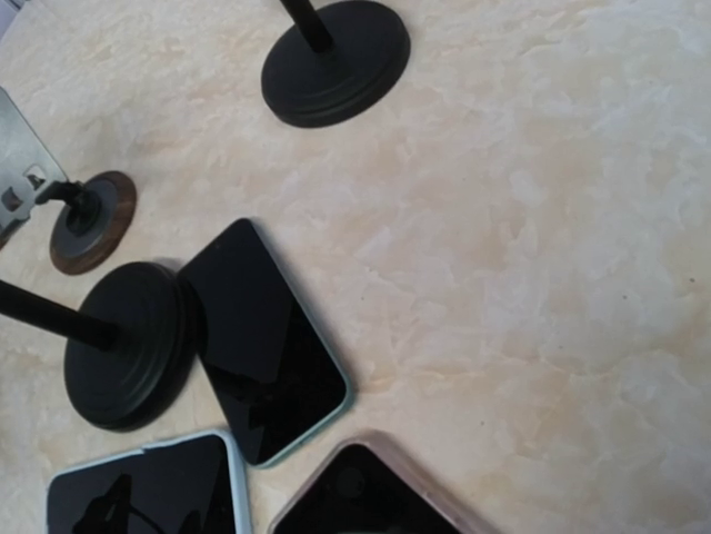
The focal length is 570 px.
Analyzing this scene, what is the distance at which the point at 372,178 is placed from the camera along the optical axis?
33.9 centimetres

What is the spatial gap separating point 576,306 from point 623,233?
0.045m

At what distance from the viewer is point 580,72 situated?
310mm

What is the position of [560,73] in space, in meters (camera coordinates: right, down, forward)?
(0.125, -0.115, 0.316)

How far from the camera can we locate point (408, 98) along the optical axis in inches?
13.97

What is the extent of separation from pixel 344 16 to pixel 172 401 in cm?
28.8

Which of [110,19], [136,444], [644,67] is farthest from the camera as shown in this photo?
[110,19]

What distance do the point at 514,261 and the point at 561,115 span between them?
0.094 metres

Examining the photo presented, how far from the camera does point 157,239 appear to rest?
0.395 metres

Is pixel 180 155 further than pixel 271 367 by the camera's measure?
Yes

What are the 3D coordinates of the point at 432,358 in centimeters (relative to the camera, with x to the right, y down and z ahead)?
(4.1, 4.5, 27.6)

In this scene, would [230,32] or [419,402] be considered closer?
[419,402]

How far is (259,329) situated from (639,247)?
0.204 metres

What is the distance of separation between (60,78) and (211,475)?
51.4cm

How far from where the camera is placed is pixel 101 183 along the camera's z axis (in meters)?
0.438

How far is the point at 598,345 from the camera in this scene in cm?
24.5

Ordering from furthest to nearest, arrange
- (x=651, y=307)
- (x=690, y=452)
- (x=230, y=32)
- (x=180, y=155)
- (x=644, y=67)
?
1. (x=230, y=32)
2. (x=180, y=155)
3. (x=644, y=67)
4. (x=651, y=307)
5. (x=690, y=452)

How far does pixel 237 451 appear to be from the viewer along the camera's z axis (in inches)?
11.31

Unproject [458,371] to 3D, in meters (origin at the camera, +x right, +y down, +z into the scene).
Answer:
(0.052, 0.050, 0.268)

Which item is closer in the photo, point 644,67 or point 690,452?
point 690,452

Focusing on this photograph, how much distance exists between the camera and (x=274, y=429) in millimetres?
284

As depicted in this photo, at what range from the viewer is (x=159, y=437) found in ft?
1.055
